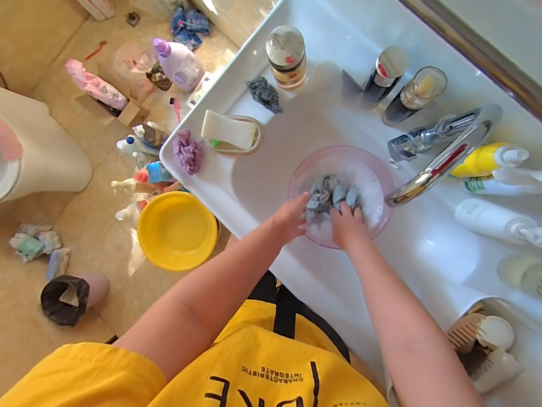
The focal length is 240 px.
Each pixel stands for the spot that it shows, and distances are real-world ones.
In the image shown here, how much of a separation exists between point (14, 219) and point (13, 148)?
23.51 inches

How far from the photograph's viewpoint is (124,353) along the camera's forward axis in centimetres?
19.8

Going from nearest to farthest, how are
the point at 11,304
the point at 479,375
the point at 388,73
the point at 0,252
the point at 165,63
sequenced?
the point at 388,73, the point at 479,375, the point at 165,63, the point at 11,304, the point at 0,252

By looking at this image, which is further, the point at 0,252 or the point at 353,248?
the point at 0,252

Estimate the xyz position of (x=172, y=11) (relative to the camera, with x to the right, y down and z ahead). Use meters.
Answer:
(-0.482, -0.935, 1.168)

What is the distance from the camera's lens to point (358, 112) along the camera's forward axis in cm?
51.5

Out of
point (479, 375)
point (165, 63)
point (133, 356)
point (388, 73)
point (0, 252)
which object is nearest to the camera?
point (133, 356)

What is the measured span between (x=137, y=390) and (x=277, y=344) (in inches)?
5.78

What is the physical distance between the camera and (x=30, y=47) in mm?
1270

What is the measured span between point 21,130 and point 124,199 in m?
0.53

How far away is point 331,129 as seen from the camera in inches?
22.57

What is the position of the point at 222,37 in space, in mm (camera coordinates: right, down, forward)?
(-246, -846, 1225)

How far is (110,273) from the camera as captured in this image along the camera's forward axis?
140.4cm

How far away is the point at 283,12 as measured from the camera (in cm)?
48.8

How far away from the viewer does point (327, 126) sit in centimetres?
57.3

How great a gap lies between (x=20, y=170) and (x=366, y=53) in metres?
1.39

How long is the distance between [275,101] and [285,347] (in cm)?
44.7

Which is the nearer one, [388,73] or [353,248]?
[388,73]

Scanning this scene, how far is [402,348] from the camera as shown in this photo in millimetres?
292

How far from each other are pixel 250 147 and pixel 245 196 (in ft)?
0.55

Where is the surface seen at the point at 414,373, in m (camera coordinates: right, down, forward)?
(0.154, 0.181, 0.256)

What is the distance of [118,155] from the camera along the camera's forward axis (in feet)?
4.63
